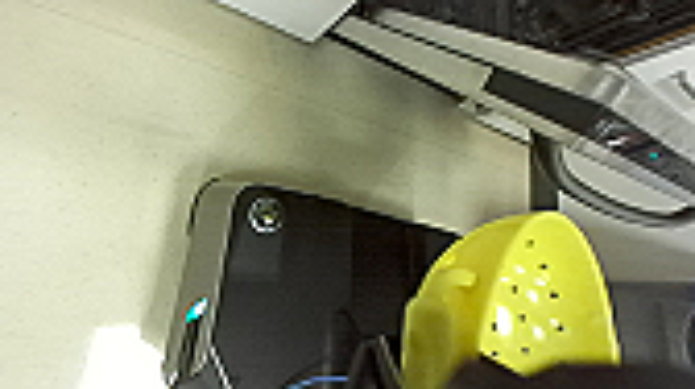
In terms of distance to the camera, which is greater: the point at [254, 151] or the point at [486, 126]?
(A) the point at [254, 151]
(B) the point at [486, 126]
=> (B)
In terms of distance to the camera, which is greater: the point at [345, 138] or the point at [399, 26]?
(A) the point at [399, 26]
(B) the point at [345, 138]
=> (B)
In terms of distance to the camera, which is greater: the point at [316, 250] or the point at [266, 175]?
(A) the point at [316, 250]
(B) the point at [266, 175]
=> (B)
